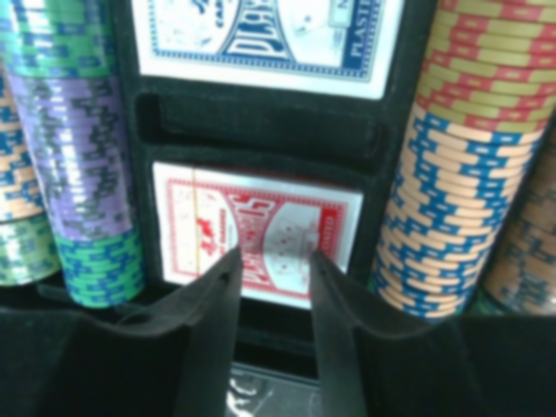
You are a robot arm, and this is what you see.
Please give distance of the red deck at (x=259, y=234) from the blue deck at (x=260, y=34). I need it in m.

~0.079 metres.

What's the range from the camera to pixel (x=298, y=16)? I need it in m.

~0.109 metres.

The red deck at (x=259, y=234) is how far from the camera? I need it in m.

~0.152 metres.

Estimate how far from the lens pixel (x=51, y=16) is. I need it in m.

~0.108 metres.

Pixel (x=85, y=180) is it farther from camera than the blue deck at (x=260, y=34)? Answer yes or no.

Yes.

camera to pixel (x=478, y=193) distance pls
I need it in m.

~0.105 metres.

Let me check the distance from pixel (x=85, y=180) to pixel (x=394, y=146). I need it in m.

~0.120 metres.

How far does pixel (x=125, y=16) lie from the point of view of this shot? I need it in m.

~0.120 metres.

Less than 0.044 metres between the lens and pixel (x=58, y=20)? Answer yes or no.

No.

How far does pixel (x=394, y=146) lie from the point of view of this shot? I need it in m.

~0.124 metres.

